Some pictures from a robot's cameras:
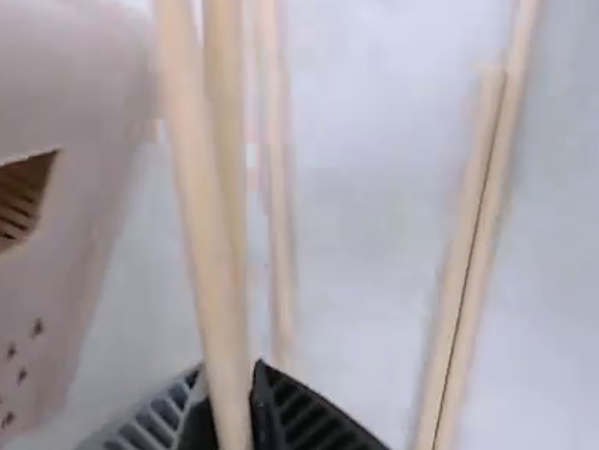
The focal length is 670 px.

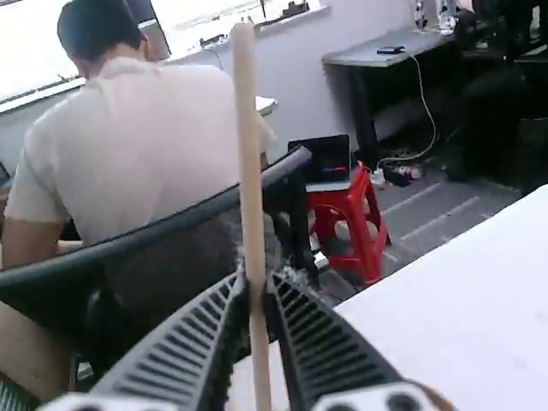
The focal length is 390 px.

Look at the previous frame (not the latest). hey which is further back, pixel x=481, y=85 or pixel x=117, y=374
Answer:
pixel x=117, y=374
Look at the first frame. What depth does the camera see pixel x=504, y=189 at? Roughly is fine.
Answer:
21 cm
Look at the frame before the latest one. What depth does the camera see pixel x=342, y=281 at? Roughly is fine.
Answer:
23 cm
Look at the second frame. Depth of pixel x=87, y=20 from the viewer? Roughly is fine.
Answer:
71 cm
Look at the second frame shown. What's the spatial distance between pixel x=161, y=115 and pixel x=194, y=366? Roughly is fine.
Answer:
63 cm
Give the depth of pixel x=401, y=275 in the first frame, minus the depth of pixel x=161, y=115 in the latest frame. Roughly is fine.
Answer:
-44 cm
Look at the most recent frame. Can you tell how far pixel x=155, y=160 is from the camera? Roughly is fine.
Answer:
66 cm
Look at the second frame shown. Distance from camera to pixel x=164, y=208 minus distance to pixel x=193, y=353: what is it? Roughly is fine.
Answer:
58 cm
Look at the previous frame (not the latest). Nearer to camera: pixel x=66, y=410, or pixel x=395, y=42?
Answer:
pixel x=395, y=42
